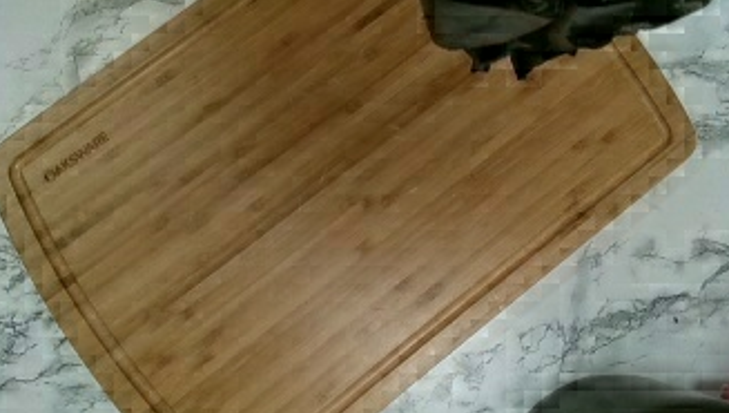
I'd like to know the distance between pixel column 50, row 5 and pixel column 509, row 112. Use mm. 338
What's the camera depth reading for pixel column 50, row 5 (mm)? 501
Camera distance of pixel column 114, row 306 (mm)? 457
